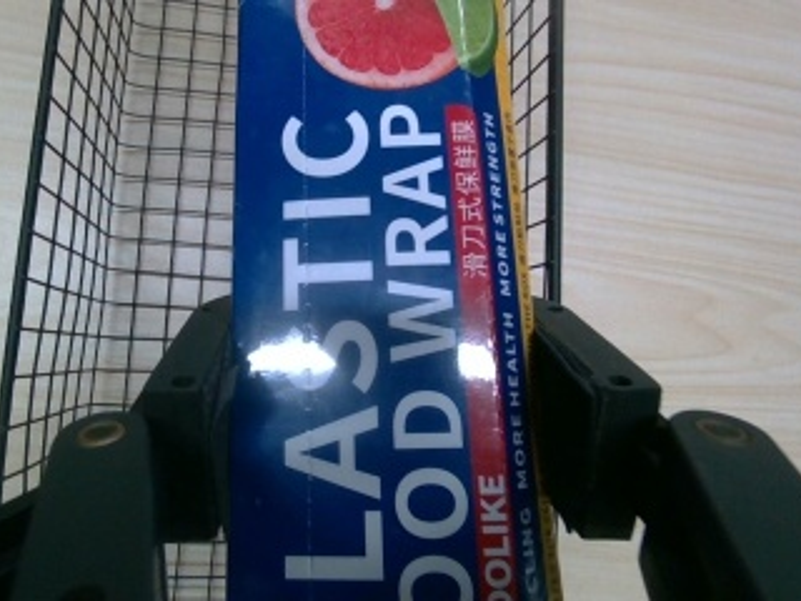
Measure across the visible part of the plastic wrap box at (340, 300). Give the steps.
True size: about 4.3 cm
Edge pixels: (234, 300), (514, 300)
Size in pixels = 514 - 234 = 280 px
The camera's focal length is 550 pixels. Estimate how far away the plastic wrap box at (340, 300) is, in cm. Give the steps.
Depth = focal length * true size / size in pixels = 550 * 4.3 / 280 = 8.4 cm
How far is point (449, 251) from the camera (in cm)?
8.4
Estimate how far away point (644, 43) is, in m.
0.26
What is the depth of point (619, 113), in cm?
25.7
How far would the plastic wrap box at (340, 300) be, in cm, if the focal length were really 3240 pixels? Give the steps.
Depth = focal length * true size / size in pixels = 3240 * 4.3 / 280 = 49.8 cm
